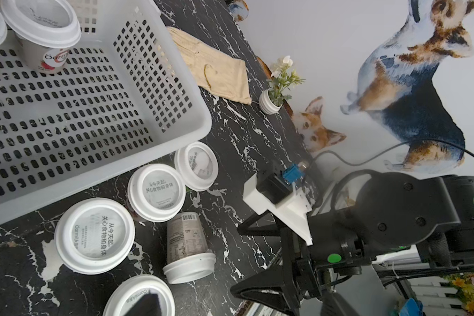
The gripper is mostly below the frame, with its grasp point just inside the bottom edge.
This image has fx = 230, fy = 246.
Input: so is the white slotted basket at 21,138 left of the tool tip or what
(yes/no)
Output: Yes.
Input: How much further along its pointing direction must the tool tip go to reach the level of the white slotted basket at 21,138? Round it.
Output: Roughly 21 cm.
